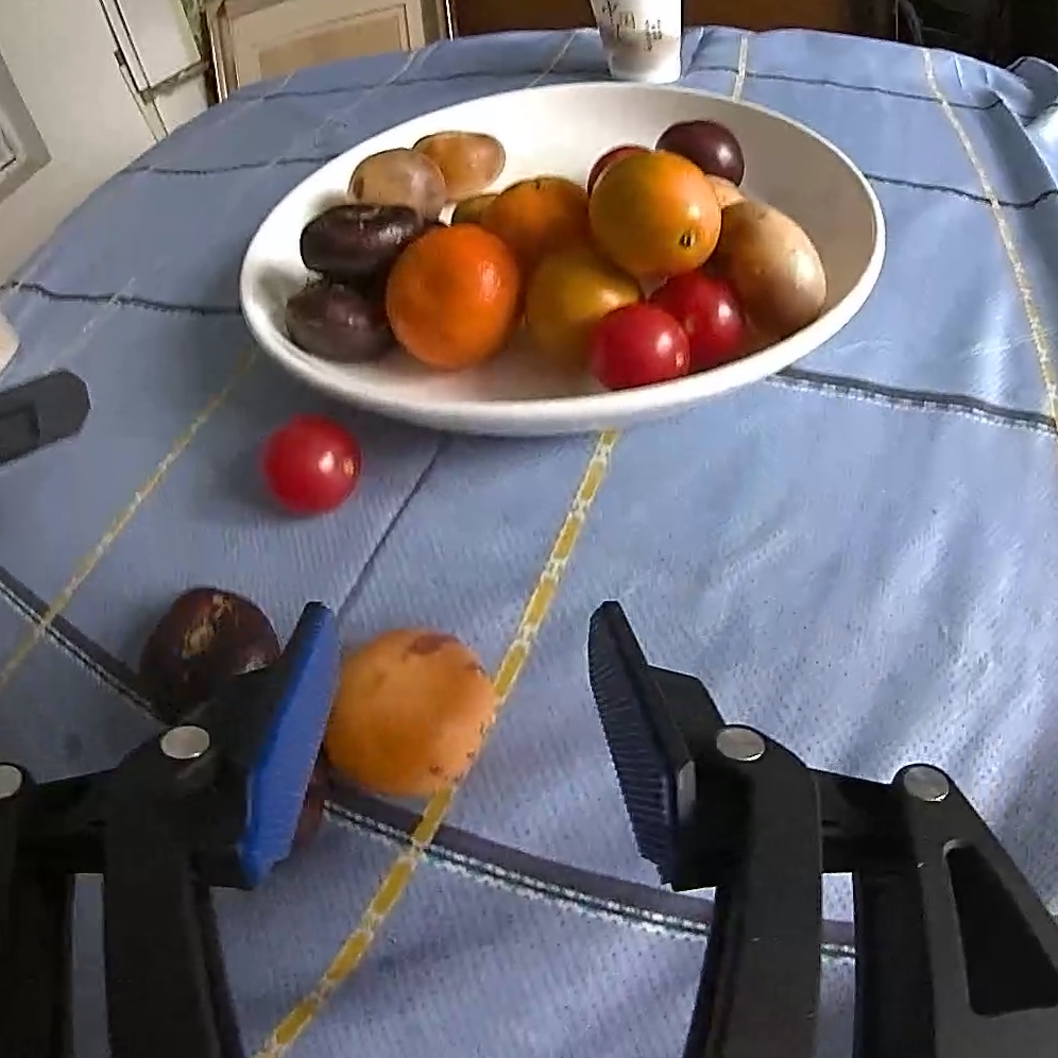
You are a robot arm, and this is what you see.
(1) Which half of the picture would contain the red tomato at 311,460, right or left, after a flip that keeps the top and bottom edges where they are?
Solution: right
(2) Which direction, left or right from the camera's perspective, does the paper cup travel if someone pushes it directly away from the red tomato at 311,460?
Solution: right
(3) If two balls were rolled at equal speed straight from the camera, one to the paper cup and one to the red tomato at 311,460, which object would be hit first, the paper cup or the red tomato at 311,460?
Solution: the red tomato
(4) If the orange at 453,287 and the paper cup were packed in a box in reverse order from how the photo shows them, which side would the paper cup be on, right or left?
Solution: left
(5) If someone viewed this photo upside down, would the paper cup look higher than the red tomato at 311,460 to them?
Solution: no
